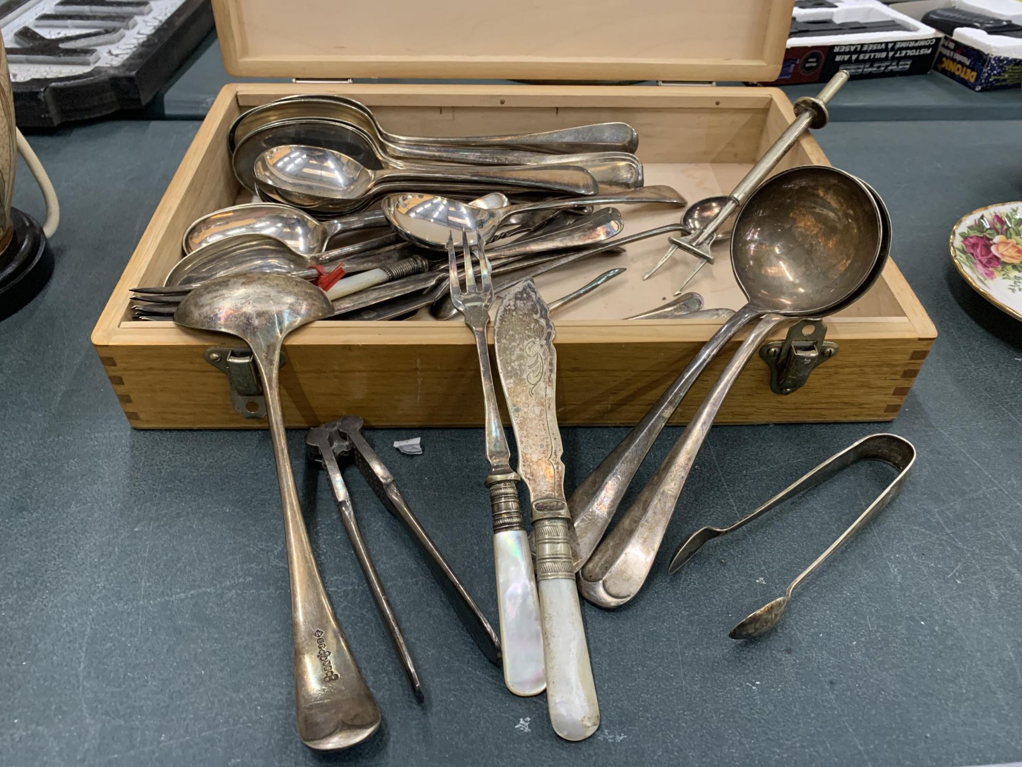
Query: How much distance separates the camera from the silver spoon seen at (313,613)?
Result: 34.5 cm
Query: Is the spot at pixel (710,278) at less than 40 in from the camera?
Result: yep
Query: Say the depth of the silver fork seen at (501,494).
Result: 35.4 cm
